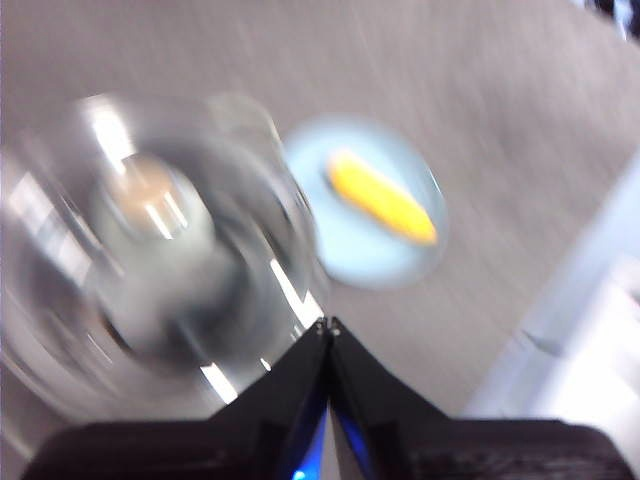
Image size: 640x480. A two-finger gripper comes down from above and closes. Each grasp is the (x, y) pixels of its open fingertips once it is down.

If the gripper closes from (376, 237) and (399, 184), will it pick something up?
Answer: Yes

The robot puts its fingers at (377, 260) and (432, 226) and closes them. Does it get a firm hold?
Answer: No

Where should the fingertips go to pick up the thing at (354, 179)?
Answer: [[353, 220], [389, 182]]

